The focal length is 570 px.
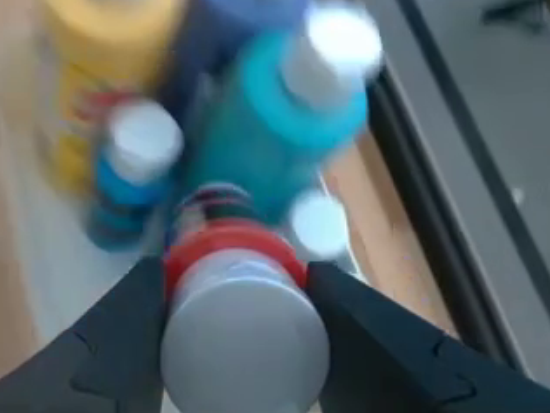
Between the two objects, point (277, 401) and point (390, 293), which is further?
point (390, 293)

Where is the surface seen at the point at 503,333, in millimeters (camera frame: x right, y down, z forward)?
(136, 77, 360)

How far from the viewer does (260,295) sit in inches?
3.56

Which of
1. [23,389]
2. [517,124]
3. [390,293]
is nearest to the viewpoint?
[23,389]

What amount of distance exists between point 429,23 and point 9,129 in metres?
1.76

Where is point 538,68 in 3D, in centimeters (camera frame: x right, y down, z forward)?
(84.3, -44.5, 196.5)

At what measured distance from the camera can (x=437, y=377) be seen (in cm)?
6.7

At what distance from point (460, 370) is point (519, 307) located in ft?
5.31

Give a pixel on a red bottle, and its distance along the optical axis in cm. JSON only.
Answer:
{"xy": [237, 302], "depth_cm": 9.0}

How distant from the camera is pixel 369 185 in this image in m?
0.38

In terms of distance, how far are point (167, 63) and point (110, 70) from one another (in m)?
0.03

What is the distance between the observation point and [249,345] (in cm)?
9.1

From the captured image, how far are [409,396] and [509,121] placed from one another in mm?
1895

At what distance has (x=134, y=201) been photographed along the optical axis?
0.24 m

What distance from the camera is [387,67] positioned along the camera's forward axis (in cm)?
40.3

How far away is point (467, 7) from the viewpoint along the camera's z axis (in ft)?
6.42

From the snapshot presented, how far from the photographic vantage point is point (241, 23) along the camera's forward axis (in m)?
0.21

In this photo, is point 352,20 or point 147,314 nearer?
point 147,314
